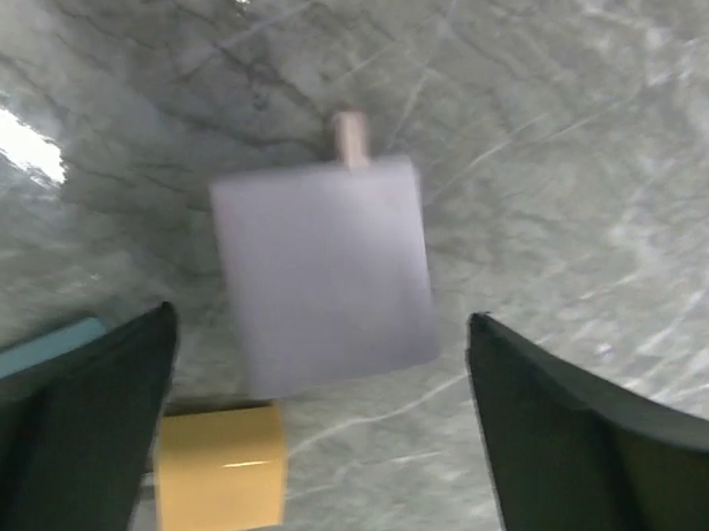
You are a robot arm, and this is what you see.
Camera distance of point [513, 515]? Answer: 111 mm
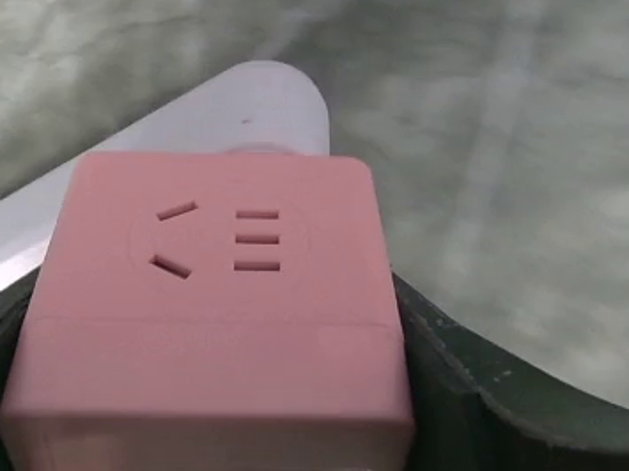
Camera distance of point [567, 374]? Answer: 308 mm
